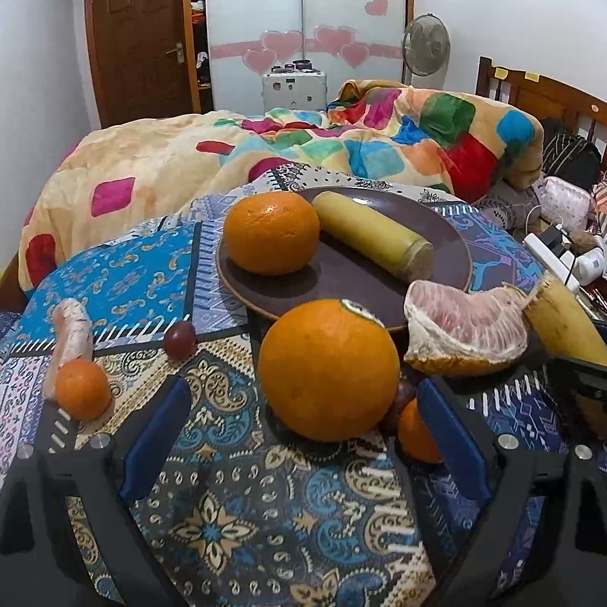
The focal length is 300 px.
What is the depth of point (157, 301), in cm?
21.2
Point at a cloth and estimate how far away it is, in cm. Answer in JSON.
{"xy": [216, 519], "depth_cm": 10.2}
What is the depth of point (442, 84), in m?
1.47
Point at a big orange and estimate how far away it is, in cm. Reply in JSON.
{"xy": [329, 369], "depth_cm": 10.6}
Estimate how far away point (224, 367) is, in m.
0.17
